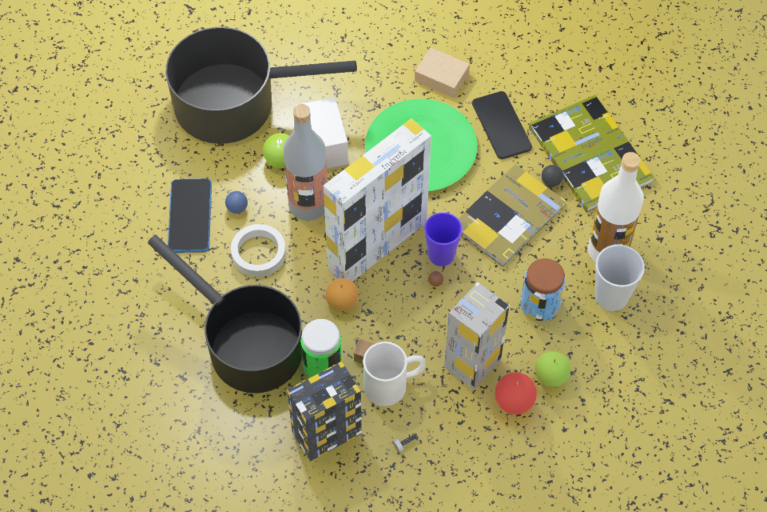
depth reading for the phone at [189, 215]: 289 centimetres
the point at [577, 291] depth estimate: 282 centimetres
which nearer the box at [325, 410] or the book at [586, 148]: The box
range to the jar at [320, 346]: 263 centimetres
